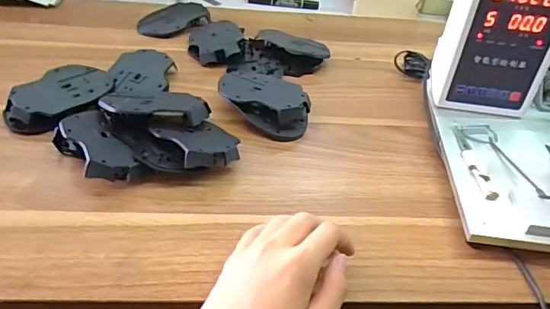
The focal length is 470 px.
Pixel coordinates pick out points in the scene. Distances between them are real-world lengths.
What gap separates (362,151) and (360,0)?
473 mm

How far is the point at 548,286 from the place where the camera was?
391mm

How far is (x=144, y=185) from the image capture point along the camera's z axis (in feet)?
1.46

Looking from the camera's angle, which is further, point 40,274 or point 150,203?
point 150,203

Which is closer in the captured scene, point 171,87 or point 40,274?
point 40,274

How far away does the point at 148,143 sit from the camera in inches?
18.57

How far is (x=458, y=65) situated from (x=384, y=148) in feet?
0.41

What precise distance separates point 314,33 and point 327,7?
170mm

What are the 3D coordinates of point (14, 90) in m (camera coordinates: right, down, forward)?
(-0.285, -0.070, 0.510)

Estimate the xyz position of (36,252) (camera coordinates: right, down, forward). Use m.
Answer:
(-0.193, 0.079, 0.377)

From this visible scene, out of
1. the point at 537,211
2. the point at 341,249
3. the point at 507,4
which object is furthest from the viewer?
the point at 507,4

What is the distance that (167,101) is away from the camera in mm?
513

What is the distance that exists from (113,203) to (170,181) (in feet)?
0.18

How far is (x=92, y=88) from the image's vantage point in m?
0.54

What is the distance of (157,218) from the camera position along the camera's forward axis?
1.368 ft

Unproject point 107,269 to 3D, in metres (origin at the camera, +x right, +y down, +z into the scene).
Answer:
(-0.133, 0.091, 0.371)

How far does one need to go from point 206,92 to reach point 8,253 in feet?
0.95

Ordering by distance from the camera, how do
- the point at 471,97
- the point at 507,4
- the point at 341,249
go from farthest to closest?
the point at 471,97 → the point at 507,4 → the point at 341,249

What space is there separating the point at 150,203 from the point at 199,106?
0.427ft

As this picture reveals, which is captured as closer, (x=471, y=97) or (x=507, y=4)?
(x=507, y=4)

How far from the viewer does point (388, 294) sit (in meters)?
0.37

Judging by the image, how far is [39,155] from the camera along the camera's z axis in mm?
481

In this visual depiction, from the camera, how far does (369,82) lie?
63.6cm
